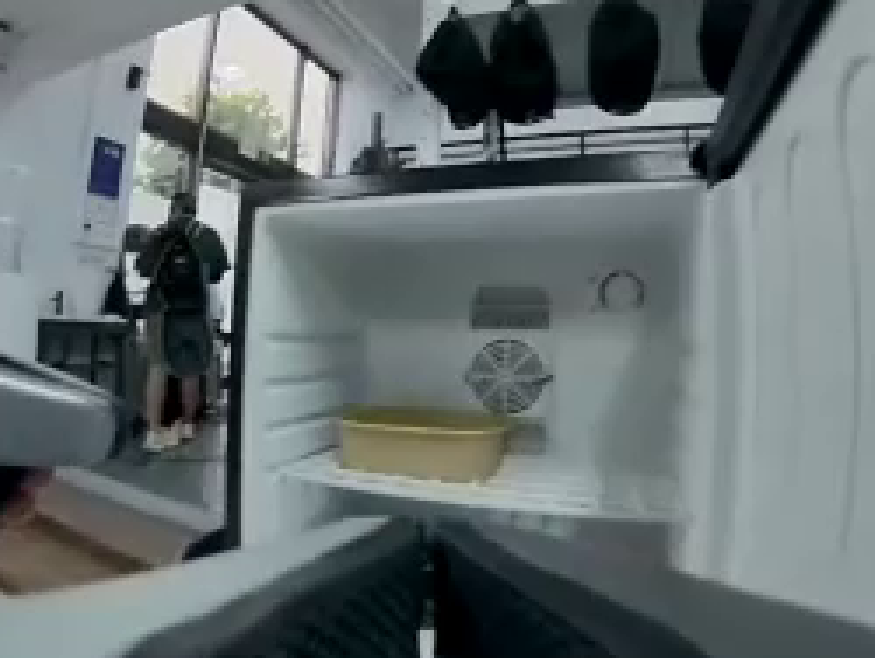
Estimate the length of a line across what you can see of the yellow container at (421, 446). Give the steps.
Actual size ≈ 15.4 cm
Edges: (342, 437), (506, 452)
Size in pixels = sqrt((506 - 342)^2 + (452 - 437)^2) = 165 px
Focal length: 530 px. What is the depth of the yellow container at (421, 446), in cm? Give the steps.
Distance = focal length * actual size / size in pixels = 530 * 15.4 / 165 = 49.5 cm
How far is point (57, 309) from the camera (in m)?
3.334
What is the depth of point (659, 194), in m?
0.358
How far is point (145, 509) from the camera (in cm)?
205.8
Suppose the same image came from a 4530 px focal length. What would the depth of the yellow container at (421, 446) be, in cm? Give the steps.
Distance = focal length * actual size / size in pixels = 4530 * 15.4 / 165 = 422.8 cm
